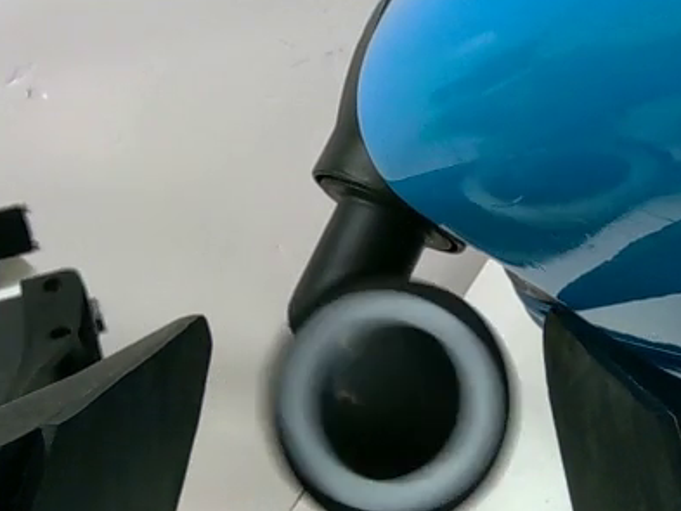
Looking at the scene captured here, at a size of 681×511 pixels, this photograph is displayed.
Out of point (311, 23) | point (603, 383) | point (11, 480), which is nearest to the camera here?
point (11, 480)

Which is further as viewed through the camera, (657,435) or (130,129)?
(130,129)

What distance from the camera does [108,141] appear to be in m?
0.666

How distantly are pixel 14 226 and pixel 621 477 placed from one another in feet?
0.977

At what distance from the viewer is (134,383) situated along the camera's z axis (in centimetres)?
11.2

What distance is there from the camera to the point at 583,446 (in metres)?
0.115

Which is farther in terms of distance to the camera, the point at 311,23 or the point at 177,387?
the point at 311,23

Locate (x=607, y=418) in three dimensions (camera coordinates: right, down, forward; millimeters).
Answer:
(41, 25, 102)

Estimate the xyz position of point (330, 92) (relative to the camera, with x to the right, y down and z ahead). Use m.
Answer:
(-0.011, -0.159, 0.665)

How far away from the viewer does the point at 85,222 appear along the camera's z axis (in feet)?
2.241

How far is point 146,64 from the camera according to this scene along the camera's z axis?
2.134ft

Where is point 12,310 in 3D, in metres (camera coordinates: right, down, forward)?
(-0.130, 0.022, 0.277)

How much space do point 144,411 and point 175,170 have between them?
586mm

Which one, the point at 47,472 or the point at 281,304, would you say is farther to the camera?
the point at 281,304

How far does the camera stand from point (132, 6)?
63.7 centimetres

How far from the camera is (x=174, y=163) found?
0.675 m

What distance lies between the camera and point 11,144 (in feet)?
2.159

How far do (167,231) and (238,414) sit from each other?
213 millimetres

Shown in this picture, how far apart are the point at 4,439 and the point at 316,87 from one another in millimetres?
608

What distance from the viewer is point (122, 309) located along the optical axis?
0.708 meters

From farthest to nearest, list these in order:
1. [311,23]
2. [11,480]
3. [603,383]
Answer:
[311,23] > [603,383] > [11,480]

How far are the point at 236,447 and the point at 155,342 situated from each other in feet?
2.169

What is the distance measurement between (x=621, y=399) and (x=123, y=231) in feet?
2.124
